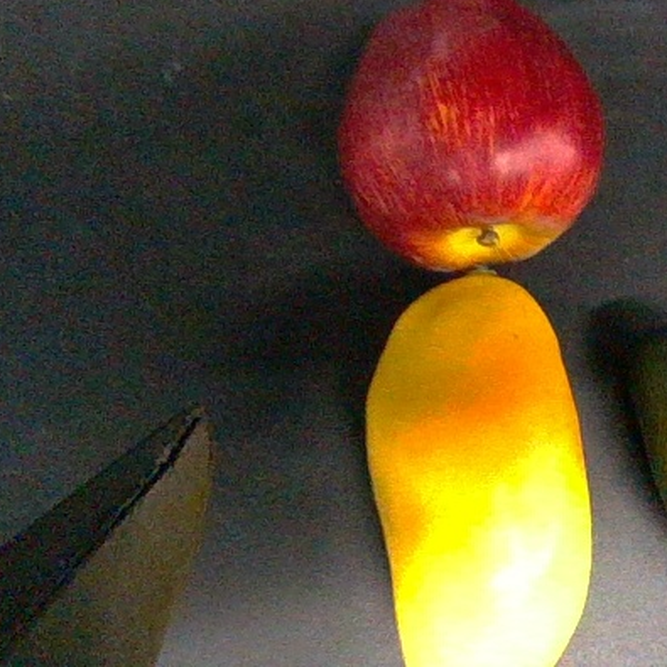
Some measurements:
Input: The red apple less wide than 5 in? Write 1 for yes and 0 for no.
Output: 1
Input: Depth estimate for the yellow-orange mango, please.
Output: 6.5 in
